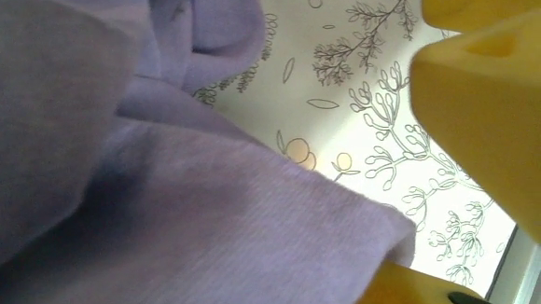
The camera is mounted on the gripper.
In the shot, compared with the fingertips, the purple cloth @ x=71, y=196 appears higher.
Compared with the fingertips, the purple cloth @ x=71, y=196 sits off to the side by 30 mm left.
